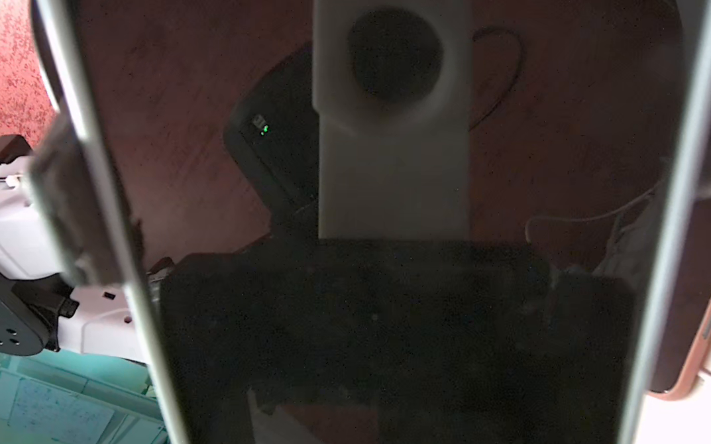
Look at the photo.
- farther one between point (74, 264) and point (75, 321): point (75, 321)
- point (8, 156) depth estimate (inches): 12.5
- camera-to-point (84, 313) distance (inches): 12.9
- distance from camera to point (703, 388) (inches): 10.0
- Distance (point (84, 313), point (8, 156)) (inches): 4.3
